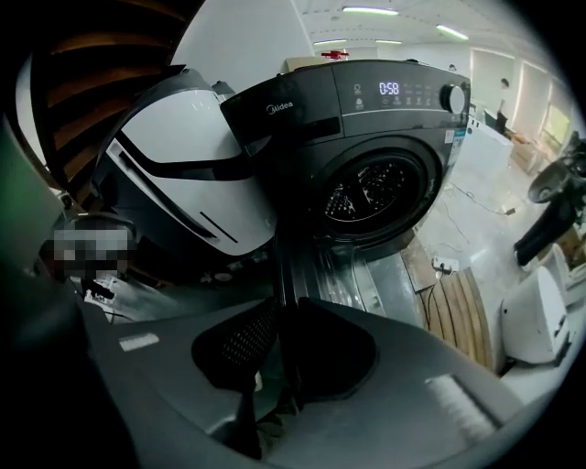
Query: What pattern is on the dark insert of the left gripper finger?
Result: A grid of small dots
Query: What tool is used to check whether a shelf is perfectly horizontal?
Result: A spirit level
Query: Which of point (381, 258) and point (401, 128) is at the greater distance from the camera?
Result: point (381, 258)
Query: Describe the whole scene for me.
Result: A wide fisheye view shows a bright indoor room with a pale, shiny floor and white walls. A dark front-loading appliance stands in the middle beside a white and black object, with dark gripper fingers in the foreground. Cables and other items are scattered around on the right.
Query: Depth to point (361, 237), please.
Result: roughly 0.577 meters
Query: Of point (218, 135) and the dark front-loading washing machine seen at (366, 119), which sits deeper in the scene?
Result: point (218, 135)
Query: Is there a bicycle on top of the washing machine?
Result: No, there isn't
